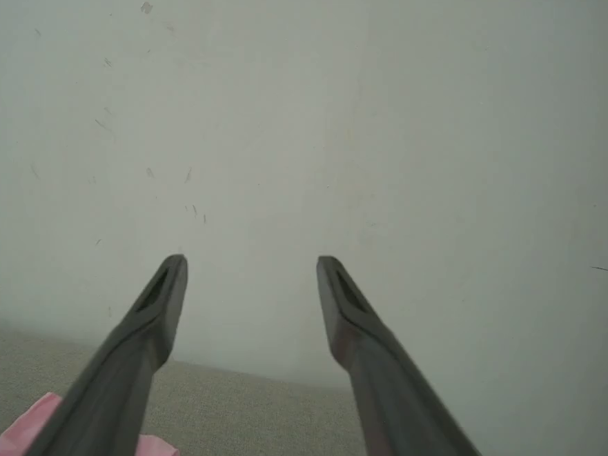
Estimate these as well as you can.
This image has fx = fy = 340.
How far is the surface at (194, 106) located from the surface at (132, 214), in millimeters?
207mm.
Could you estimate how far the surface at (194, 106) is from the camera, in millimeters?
503mm.
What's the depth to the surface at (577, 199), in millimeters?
571mm.
